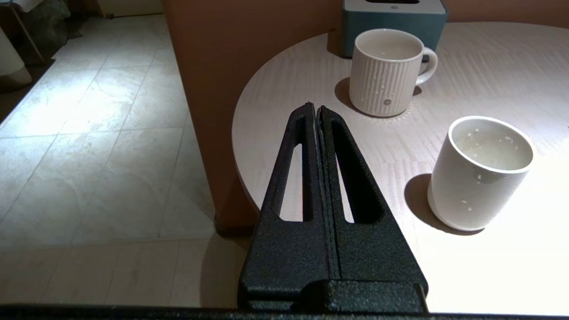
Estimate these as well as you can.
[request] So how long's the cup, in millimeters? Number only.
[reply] 118
